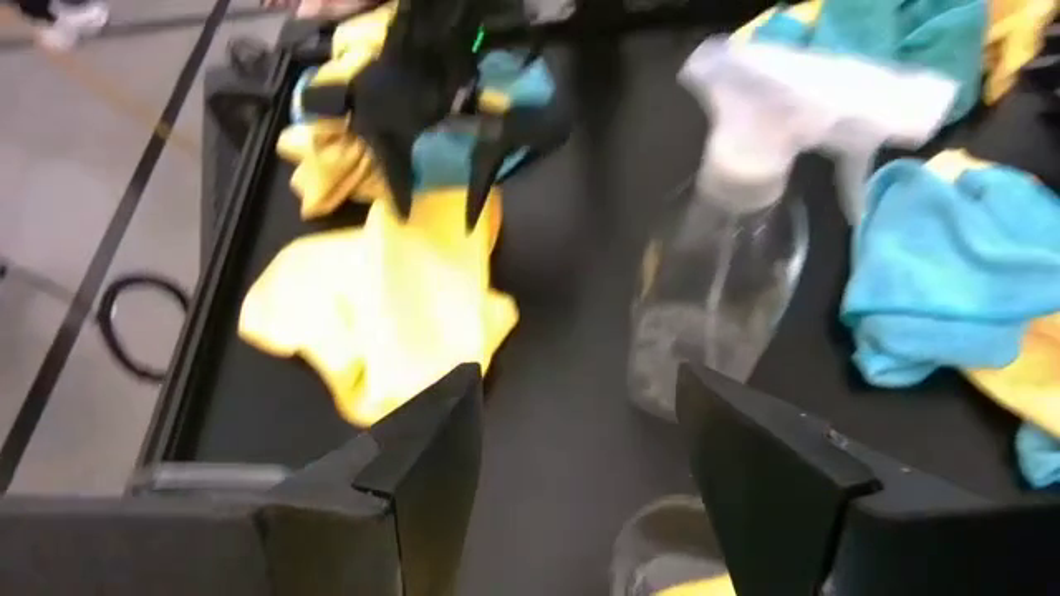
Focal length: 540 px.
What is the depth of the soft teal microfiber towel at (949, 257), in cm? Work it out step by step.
Real size ~ 12.3 cm
Edges: (949, 184), (949, 365)
Size in pixels = 365 - 184 = 181 px
Distance from the camera = focal length * real size / size in pixels = 540 * 12.3 / 181 = 36.7 cm
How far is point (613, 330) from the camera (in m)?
0.411
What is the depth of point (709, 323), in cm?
25.4
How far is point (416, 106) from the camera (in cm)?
31.3
